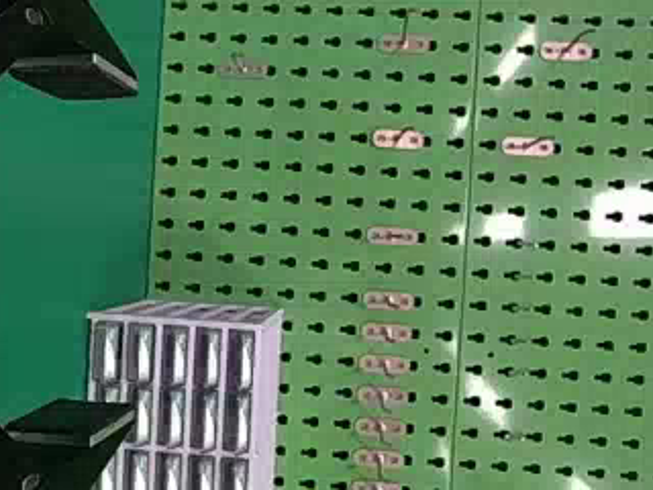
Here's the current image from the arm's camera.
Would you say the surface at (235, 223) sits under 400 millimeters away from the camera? No.
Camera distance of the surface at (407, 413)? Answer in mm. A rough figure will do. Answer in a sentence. The distance from the camera to the surface at (407, 413) comes out to 684 millimeters.
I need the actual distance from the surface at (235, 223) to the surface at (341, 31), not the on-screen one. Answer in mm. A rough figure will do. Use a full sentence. The actual distance between the surface at (235, 223) and the surface at (341, 31) is close to 345 millimeters.
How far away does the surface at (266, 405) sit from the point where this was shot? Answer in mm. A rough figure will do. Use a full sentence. The camera is separated from the surface at (266, 405) by 610 millimeters.
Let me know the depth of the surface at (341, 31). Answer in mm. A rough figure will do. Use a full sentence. Along the camera's viewing axis, the surface at (341, 31) is 691 millimeters out.
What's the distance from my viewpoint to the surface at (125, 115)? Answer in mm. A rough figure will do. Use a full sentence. The surface at (125, 115) appears at a camera distance of 620 millimeters.
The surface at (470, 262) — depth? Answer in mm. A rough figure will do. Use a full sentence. The distance from the camera to the surface at (470, 262) is 677 millimeters.
